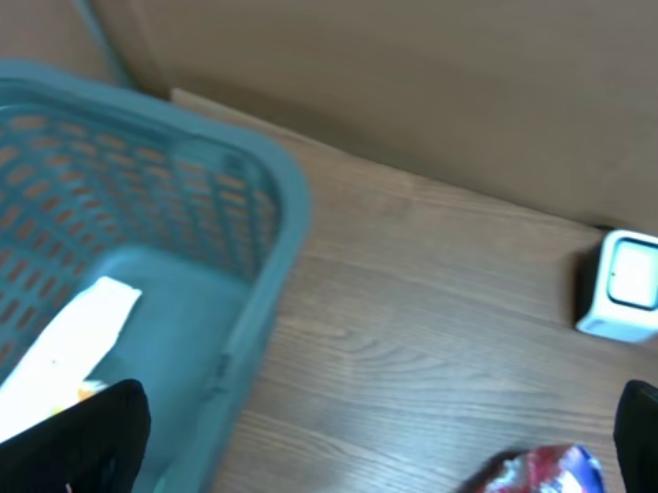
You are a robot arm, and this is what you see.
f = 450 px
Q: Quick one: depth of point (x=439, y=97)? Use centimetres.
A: 53.5 cm
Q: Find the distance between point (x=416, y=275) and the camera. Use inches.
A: 23.2 in
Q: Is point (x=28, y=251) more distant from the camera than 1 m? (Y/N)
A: N
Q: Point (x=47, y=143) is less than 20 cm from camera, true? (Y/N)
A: N
